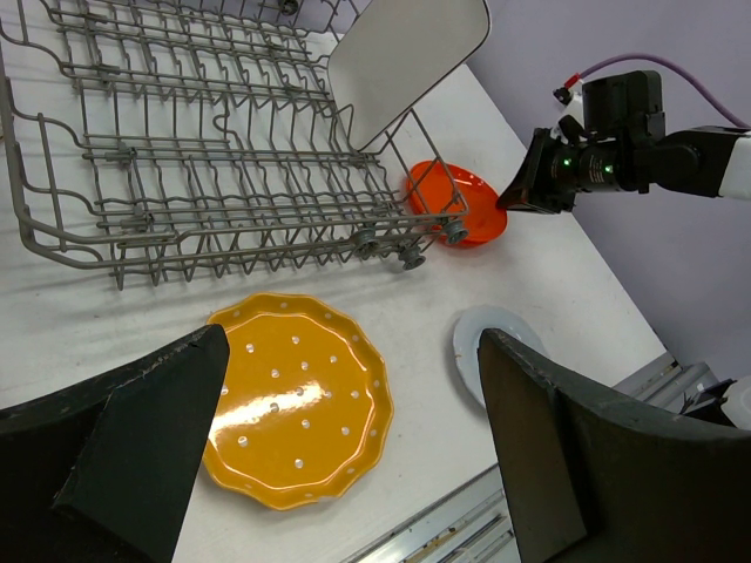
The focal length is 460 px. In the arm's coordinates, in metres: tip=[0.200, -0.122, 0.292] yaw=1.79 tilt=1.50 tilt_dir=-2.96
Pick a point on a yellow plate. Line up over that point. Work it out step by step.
Yellow plate: pixel (306, 407)
Going straight down, the gripper lands at: (200, 490)
Gap right in the picture: about 0.079 m
Gap up in the picture: about 0.077 m
Picture right, in the arm's axes = (cos(yaw), sin(yaw)) = (cos(1.79), sin(1.79)) = (-0.217, 0.976)
Picture up, in the arm's axes = (-sin(yaw), cos(yaw)) = (-0.976, -0.217)
Move = gap right * picture right + gap up * picture up = 0.079 * (-0.217, 0.976) + 0.077 * (-0.976, -0.217) = (-0.092, 0.060) m
Target = tip + move = (0.200, -0.122) + (-0.092, 0.060) = (0.108, -0.062) m
Length of the move = sqrt((-0.092)^2 + 0.060^2) = 0.110 m
Already lined up (within 0.02 m)? 0.110 >= 0.02, so no
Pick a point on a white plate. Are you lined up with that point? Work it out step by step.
White plate: pixel (475, 319)
Going straight down, the gripper lands at: (200, 490)
Gap right in the picture: about 0.281 m
Gap up in the picture: about 0.217 m
Picture right, in the arm's axes = (cos(yaw), sin(yaw)) = (cos(1.79), sin(1.79)) = (-0.217, 0.976)
Picture up, in the arm's axes = (-sin(yaw), cos(yaw)) = (-0.976, -0.217)
Move = gap right * picture right + gap up * picture up = 0.281 * (-0.217, 0.976) + 0.217 * (-0.976, -0.217) = (-0.273, 0.227) m
Target = tip + move = (0.200, -0.122) + (-0.273, 0.227) = (-0.073, 0.105) m
Length of the move = sqrt((-0.273)^2 + 0.227^2) = 0.355 m
Lined up (within 0.02 m)? 0.355 >= 0.02, so no
